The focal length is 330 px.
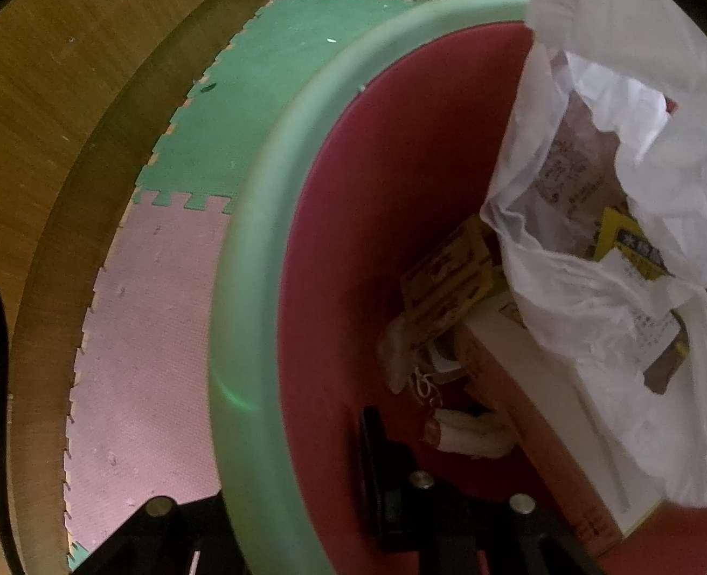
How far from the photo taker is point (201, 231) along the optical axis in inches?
14.10

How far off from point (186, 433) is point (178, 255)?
0.674 ft

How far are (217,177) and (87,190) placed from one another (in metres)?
0.169

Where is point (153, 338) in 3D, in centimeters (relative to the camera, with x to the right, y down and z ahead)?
(-23.0, 5.4, 32.9)

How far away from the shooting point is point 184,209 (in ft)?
1.205

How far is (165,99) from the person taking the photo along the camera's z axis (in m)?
0.376

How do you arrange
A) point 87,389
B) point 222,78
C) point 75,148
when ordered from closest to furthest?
point 75,148
point 87,389
point 222,78

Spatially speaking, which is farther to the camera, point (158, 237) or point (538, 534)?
point (158, 237)

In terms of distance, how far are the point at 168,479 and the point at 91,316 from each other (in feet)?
0.776

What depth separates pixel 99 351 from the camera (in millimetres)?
329

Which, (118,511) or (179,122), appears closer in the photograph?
(118,511)

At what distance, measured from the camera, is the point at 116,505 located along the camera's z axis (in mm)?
276

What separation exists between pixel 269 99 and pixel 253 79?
67 millimetres

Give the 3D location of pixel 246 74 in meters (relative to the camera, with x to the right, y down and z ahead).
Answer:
(-0.159, -0.340, 0.425)

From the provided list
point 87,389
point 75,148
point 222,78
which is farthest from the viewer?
point 222,78

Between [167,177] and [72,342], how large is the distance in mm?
257

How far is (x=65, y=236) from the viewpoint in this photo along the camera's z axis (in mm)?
272

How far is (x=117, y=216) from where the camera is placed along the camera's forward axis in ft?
1.190

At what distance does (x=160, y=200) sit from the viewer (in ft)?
1.226

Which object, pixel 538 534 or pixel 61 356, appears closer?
pixel 538 534

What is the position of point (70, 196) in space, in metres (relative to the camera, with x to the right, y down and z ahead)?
(-0.311, -0.114, 0.261)

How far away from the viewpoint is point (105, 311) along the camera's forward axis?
13.42 inches

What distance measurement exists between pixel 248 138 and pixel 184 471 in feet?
1.354
